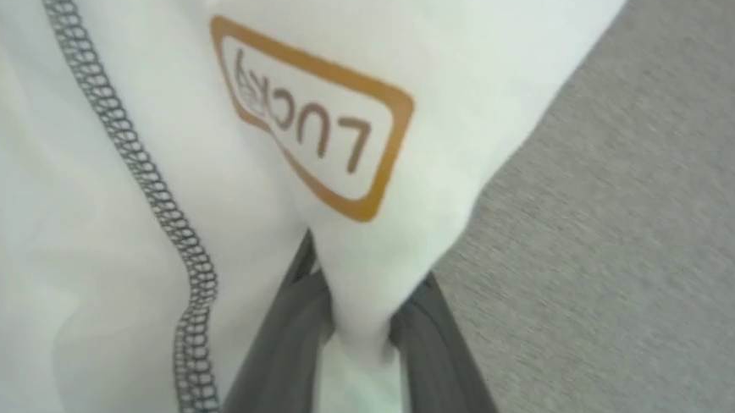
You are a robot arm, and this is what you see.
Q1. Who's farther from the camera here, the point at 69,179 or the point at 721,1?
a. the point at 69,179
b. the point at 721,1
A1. b.

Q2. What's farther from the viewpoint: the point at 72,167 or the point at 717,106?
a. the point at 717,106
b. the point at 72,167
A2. a.

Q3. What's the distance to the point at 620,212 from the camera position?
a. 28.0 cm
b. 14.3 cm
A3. b.

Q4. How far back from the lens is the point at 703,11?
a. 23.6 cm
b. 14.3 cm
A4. b.

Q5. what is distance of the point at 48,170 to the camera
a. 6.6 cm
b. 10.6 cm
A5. b.

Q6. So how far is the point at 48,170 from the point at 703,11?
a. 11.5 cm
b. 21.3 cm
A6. b.

